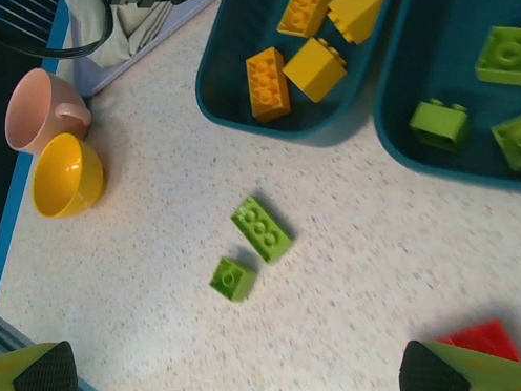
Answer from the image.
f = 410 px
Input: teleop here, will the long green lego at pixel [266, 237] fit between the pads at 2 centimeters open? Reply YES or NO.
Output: NO
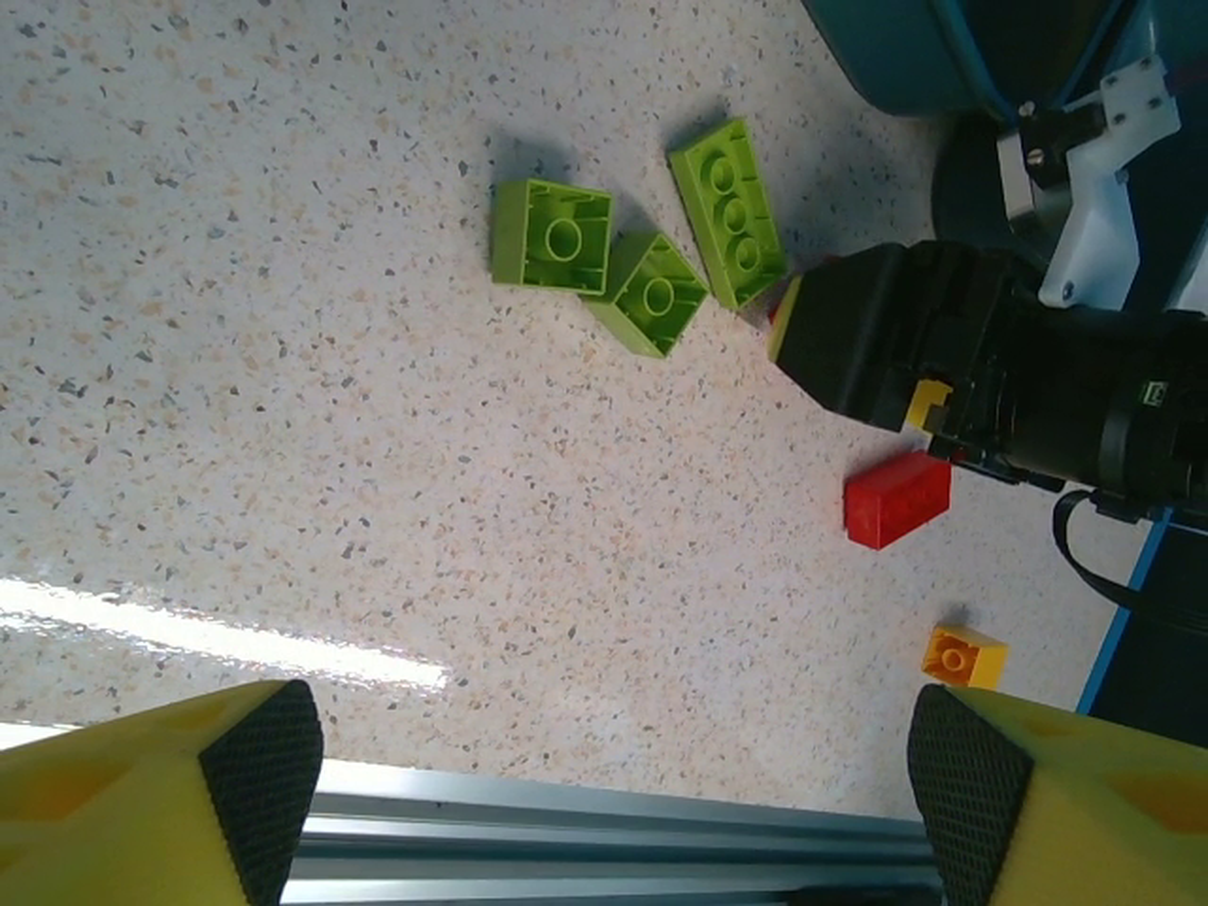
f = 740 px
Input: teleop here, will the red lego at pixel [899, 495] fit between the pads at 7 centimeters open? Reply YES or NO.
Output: YES
